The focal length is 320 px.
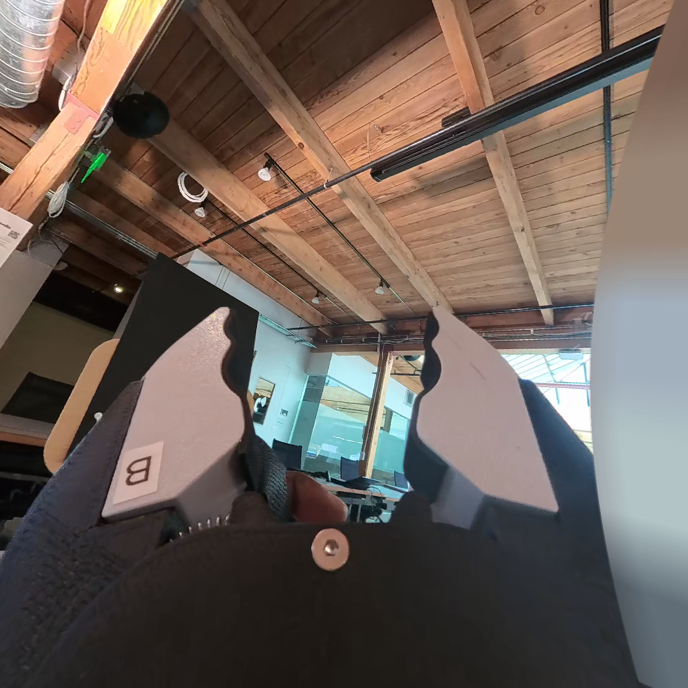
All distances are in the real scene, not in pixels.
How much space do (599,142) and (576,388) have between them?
3960 millimetres

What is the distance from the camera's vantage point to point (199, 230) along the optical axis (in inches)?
168.71

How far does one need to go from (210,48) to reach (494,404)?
3.218 m

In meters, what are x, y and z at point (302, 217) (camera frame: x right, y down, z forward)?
(-0.513, -1.524, 3.732)

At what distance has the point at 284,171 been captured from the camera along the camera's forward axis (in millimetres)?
3096

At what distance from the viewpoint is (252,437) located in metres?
0.078

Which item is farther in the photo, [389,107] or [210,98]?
[210,98]

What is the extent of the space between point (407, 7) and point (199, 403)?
2652 mm

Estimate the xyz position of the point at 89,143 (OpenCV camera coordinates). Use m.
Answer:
(-2.226, -1.753, 2.620)

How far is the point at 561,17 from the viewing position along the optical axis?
171.2 cm

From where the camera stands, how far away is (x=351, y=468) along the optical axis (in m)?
4.657

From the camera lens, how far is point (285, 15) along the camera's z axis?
1.937 meters

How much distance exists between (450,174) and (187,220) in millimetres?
3361

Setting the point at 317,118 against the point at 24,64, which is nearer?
the point at 24,64

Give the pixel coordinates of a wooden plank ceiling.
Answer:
(365, 75)

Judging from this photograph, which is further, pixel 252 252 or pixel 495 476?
pixel 252 252

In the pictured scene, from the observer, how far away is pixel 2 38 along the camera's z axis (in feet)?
5.390

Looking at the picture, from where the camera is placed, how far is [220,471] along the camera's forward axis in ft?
0.232
